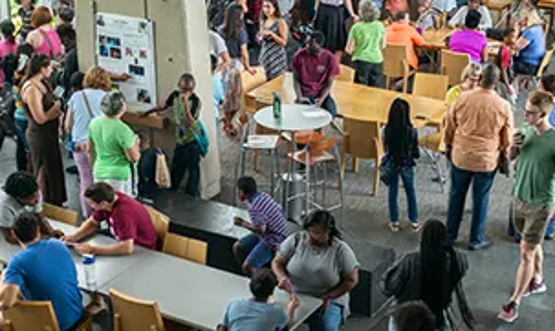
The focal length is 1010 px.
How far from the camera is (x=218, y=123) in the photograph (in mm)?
10846

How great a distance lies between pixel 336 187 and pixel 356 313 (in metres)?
2.50

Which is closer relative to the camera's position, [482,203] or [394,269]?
[394,269]

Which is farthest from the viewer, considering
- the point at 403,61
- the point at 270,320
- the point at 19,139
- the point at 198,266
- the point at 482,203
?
the point at 403,61

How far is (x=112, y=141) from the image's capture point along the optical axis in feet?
25.9

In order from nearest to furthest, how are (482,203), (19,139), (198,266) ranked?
(198,266) < (482,203) < (19,139)

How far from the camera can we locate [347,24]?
12570 millimetres

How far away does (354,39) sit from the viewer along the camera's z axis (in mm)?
10910

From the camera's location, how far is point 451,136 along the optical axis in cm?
807

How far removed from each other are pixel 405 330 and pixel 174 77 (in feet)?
15.7

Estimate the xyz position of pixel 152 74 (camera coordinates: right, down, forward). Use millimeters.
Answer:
(-1161, -850, 9449)

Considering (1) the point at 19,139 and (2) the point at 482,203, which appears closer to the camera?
(2) the point at 482,203

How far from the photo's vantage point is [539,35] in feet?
36.4

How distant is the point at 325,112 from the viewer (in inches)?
351

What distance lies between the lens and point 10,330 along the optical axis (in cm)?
641

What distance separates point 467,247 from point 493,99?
1419 mm

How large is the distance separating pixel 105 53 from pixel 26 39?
3.22ft

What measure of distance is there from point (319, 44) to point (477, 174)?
91.1 inches

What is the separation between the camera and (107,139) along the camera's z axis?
789cm

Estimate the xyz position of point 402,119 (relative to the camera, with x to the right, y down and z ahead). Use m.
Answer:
(1.02, -0.37, 8.24)

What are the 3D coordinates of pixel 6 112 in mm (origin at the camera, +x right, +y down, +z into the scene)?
(-2584, -503, 9646)

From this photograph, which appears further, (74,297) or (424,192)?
(424,192)

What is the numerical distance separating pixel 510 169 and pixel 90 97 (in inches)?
147
